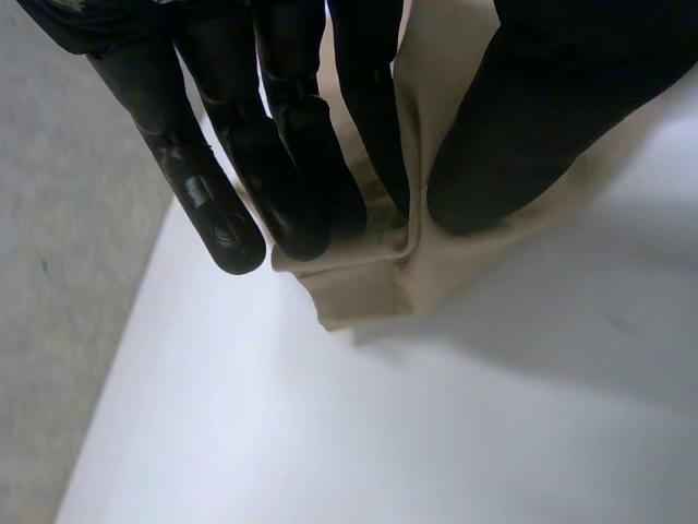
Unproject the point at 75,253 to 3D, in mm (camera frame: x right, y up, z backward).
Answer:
(-310, 13, -480)

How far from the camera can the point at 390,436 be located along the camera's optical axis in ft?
0.54

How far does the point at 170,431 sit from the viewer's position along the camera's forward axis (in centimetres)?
31.7

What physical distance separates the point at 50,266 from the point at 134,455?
24.3 centimetres

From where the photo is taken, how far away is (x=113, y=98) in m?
0.49

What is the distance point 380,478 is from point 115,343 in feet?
1.51

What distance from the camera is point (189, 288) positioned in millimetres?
391

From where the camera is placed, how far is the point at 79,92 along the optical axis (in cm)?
46.8

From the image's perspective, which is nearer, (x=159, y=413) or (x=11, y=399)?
(x=159, y=413)

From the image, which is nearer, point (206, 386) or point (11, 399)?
point (206, 386)

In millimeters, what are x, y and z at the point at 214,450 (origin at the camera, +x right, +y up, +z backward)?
(-82, -112, -258)

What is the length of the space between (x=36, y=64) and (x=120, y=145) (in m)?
0.11

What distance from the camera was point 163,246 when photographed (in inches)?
19.76

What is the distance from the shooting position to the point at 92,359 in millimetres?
499

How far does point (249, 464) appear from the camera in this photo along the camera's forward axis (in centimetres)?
22.5

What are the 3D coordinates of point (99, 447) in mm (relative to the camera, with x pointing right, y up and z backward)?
(-261, -189, -442)

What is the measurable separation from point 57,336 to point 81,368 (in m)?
0.05

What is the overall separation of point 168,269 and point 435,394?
0.38m

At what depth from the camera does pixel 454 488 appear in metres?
0.14

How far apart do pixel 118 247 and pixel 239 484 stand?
0.38 m
